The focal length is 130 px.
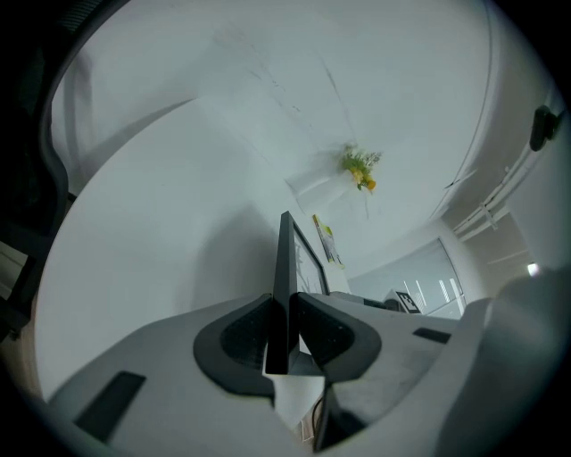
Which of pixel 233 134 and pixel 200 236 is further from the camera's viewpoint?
pixel 233 134

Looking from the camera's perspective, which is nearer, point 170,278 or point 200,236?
point 170,278

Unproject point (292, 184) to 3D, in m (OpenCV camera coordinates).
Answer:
(0.023, -0.190, 0.548)

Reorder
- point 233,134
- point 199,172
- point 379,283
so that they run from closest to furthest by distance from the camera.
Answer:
point 199,172 < point 233,134 < point 379,283

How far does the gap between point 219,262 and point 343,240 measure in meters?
1.169

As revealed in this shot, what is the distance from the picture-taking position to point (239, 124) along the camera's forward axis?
315 mm

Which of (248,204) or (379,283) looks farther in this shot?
(379,283)

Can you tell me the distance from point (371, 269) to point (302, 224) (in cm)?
234.7

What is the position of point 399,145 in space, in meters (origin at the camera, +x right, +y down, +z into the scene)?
(0.506, -0.381, 0.442)

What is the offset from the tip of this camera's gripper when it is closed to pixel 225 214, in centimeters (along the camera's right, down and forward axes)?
(-9.7, -7.5, 7.4)

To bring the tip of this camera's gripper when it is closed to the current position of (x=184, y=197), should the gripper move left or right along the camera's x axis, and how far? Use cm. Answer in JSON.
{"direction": "left", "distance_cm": 13.0}

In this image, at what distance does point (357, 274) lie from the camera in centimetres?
227.2

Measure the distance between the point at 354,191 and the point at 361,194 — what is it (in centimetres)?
6.9

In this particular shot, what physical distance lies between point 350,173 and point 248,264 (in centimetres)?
46.7

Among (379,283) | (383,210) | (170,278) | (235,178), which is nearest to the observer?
(170,278)

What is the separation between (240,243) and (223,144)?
234 millimetres

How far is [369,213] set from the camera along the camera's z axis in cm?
87.6

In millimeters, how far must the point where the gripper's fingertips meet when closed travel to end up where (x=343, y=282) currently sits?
568

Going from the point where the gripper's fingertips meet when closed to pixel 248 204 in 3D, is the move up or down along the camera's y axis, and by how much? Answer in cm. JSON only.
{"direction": "up", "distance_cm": 10.0}

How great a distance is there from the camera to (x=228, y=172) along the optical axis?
0.233 meters

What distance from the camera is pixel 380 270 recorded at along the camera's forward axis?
2054 millimetres

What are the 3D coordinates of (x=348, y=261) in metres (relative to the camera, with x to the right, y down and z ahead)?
(0.891, 0.471, 1.823)

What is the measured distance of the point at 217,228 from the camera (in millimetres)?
161

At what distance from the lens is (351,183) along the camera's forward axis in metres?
0.458

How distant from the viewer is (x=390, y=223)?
3.638 ft

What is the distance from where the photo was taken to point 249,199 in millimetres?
255

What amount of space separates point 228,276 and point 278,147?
418 mm
